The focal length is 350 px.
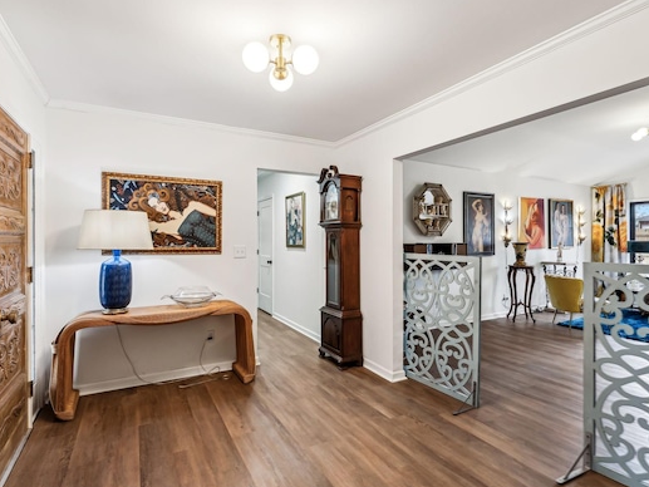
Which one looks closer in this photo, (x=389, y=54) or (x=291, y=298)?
(x=389, y=54)

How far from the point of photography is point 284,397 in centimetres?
286

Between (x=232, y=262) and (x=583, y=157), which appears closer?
(x=232, y=262)

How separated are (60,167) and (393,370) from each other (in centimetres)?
330

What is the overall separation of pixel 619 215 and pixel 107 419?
863 cm

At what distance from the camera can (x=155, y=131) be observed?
3.13 metres

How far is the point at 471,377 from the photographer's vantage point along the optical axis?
2.88 meters

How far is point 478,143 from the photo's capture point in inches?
185

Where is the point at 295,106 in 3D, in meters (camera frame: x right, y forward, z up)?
(-0.24, 2.94, 1.13)

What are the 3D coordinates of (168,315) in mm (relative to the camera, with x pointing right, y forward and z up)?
(-1216, 2710, -564)

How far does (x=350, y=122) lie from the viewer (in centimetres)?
338

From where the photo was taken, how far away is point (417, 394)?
2.96 m

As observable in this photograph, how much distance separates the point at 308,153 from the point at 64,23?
239 cm

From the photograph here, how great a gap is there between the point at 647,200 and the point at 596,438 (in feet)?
21.6

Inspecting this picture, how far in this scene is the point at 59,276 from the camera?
276cm

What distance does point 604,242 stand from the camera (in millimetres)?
7163

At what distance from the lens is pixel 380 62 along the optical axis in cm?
228

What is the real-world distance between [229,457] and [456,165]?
481cm

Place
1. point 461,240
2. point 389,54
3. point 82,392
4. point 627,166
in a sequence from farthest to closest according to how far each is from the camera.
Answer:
point 627,166, point 461,240, point 82,392, point 389,54

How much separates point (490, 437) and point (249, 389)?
185 centimetres

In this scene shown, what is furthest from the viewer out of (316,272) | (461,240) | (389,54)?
(461,240)

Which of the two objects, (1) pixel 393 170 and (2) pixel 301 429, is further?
(1) pixel 393 170

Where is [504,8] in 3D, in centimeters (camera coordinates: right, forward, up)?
(87, 178, 114)
